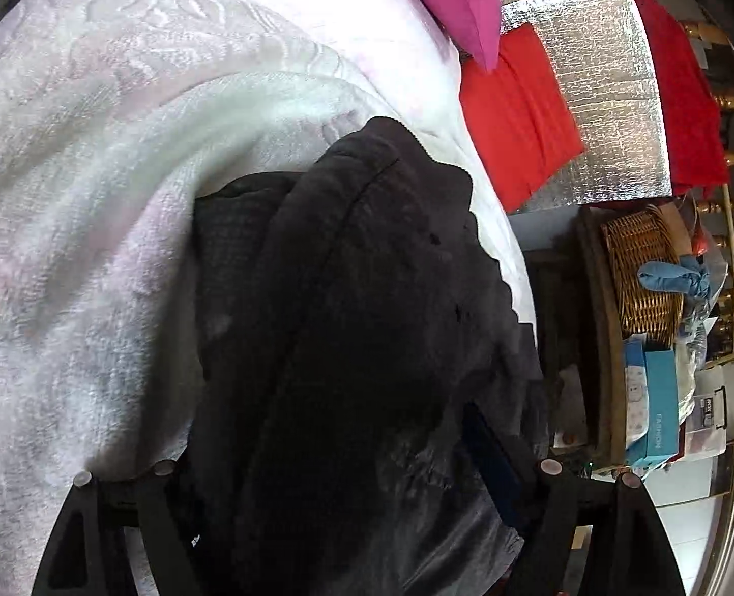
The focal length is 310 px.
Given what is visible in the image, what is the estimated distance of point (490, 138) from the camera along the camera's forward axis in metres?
0.563

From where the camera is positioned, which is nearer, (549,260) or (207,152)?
(207,152)

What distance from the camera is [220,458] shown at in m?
0.068

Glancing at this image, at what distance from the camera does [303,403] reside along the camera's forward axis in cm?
8.4

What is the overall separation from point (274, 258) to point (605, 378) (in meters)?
0.871

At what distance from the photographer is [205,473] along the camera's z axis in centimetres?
6.5

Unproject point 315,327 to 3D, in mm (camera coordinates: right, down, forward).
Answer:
(-16, 9, 95)

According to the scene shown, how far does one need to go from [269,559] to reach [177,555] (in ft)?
0.089

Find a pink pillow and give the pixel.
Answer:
[465, 7]

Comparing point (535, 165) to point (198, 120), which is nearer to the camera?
point (198, 120)

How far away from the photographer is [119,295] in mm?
77

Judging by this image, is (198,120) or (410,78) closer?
(198,120)

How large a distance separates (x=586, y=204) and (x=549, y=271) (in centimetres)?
35.7

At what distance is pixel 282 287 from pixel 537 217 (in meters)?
1.180

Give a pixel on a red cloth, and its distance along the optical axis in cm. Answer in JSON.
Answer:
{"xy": [516, 113], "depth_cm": 55.5}

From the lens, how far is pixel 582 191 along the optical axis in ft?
2.667

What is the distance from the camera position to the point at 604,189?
764mm

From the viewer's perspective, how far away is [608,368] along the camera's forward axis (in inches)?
24.65

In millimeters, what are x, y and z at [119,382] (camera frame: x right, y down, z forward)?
(-77, 25, 71)
